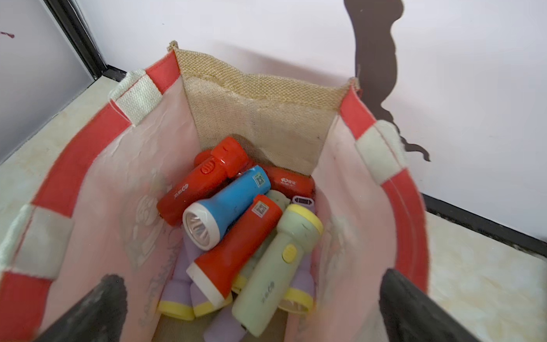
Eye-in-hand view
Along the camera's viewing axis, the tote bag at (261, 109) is two hundred sixty-one millimetres out.
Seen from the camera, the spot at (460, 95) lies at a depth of three hundred thirty-seven millimetres.
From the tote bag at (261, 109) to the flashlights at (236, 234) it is one hundred thirty millimetres.
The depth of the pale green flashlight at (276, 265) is two hundred seventy-one millimetres.
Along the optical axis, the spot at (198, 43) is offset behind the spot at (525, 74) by one hundred twenty-six millimetres.
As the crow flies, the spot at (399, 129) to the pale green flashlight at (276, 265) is two hundred seventy millimetres.
